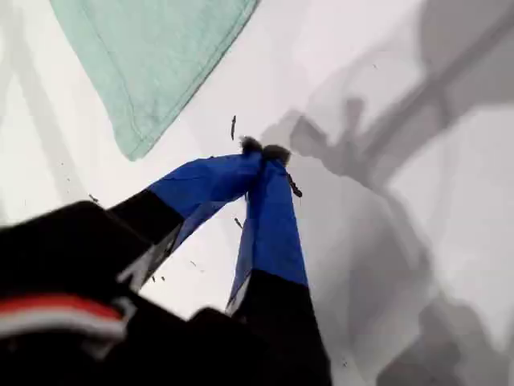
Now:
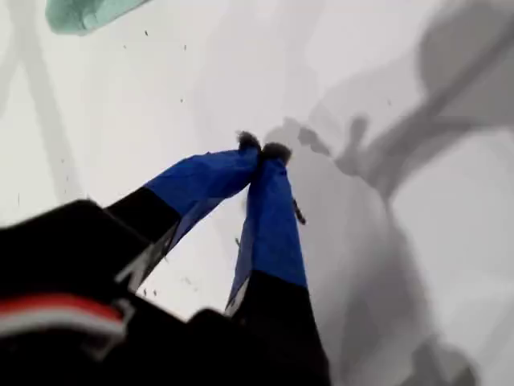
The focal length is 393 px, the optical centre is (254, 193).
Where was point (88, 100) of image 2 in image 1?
[78, 99]
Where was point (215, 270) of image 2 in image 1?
[216, 252]
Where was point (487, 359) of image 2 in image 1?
[497, 309]
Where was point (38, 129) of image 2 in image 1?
[35, 135]
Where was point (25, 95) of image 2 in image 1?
[20, 103]
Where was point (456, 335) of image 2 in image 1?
[463, 288]
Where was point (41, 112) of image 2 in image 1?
[36, 118]
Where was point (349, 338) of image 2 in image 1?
[355, 305]
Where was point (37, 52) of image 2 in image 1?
[26, 59]
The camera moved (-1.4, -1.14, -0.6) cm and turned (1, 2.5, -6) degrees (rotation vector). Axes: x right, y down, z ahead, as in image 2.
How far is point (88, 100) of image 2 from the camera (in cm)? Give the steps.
Match in image 1: (78, 99)
Lens distortion: small
Corrected for the turn = (78, 99) rotated by (-1, -2.5, 6) degrees = (69, 85)
Parallax in x = 69 - 88 = -19 px
Pixels from centre = 69 - 254 = -185 px
Depth = (focal length · move right - pixels from centre · move ahead) / parallax = (393 · (-1.4) - (-185) · (-0.6)) / (-19) = (-550.2 - 111) / (-19) = -661.2 / (-19) = 34.8 cm
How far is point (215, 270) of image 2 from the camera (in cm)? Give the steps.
Match in image 1: (216, 252)
Lens distortion: small
Corrected for the turn = (216, 252) rotated by (-1, -2.5, 6) degrees = (192, 254)
Parallax in x = 192 - 215 = -23 px
Pixels from centre = 192 - 254 = -62 px
Depth = (focal length · move right - pixels from centre · move ahead) / parallax = (393 · (-1.4) - (-62) · (-0.6)) / (-23) = (-550.2 - 37.2) / (-23) = -587.4 / (-23) = 25.5 cm
